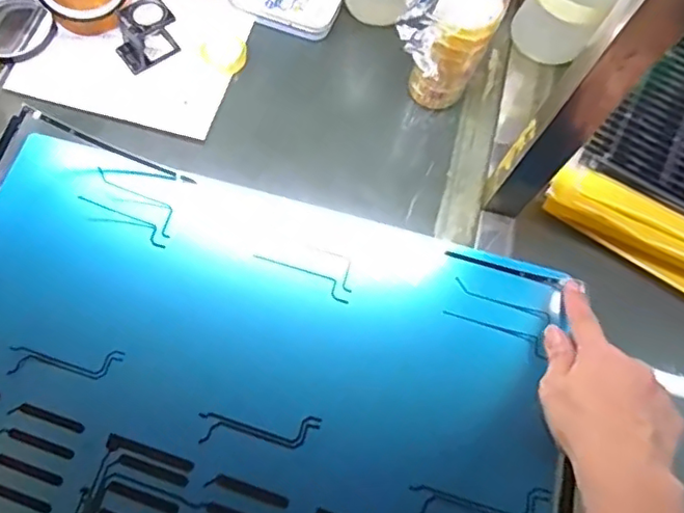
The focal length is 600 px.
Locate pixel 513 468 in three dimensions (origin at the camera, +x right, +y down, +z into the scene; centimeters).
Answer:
(11.5, 14.8, 45.9)

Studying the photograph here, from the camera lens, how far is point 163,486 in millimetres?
431

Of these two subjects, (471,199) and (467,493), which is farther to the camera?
(471,199)

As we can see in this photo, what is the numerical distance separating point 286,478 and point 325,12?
0.436 metres

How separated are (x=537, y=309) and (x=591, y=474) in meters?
0.152

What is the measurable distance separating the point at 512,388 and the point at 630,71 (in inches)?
9.24

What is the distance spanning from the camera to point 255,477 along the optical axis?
0.444 m

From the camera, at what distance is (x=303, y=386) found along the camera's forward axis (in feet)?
1.548

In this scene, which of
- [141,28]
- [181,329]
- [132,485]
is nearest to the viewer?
[132,485]

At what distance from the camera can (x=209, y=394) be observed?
0.458 meters

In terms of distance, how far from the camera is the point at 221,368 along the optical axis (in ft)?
1.534

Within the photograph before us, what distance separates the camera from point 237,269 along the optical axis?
500 mm

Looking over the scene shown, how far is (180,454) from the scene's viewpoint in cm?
43.9

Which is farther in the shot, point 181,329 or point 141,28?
point 141,28

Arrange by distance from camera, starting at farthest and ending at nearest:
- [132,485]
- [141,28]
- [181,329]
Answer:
[141,28] → [181,329] → [132,485]

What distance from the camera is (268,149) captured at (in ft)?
1.813

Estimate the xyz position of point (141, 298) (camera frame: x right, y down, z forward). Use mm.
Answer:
(-168, 35, 481)

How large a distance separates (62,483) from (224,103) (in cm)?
35.9

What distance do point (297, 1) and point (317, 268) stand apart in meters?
0.286

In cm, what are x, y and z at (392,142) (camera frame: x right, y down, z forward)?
(4.5, -10.8, 57.6)

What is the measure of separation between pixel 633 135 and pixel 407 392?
1.018 ft

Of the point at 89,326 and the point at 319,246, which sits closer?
the point at 89,326

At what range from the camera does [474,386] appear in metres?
0.483
